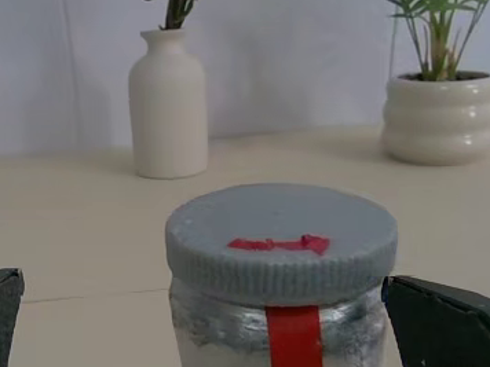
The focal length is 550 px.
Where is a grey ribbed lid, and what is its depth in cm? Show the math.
Pixel: (280, 275)
Opposite edges: (167, 245), (395, 245)
Size in the image = 395 - 167 = 228 px
Physical size: about 3.9 cm
Distance from the camera = focal length * physical size / size in the image = 550 * 3.9 / 228 = 9.4 cm
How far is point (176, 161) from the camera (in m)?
0.568
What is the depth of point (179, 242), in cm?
9.7
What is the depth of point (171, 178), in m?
0.575
